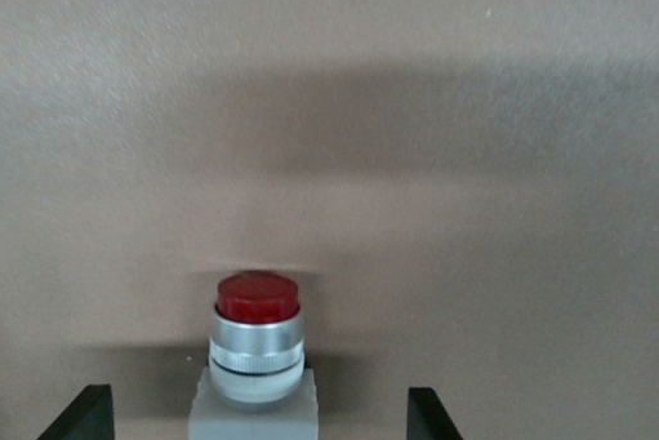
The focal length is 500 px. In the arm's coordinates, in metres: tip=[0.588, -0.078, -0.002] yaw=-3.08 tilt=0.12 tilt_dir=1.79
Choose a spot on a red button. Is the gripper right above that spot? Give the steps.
Red button: at (257, 297)
Going straight down, the gripper lands at: (260, 415)
Offset right in the picture ≈ 0.001 m
Offset up in the picture ≈ 0.048 m
Picture right, in the arm's axes = (cos(yaw), sin(yaw)) = (cos(-3.08), sin(-3.08)) = (-0.998, -0.062)
Picture up, in the arm's axes = (-sin(yaw), cos(yaw)) = (0.062, -0.998)
Move = offset right · picture right + offset up · picture up = 0.001 · (-0.998, -0.062) + 0.048 · (0.062, -0.998) = (0.002, -0.048) m
Target = tip + move = (0.588, -0.078) + (0.002, -0.048) = (0.590, -0.126) m
Distance to move = √(0.002² + (-0.048)²) = 0.048 m
Lined up (within 0.02 m)? 0.048 ≥ 0.02, so no
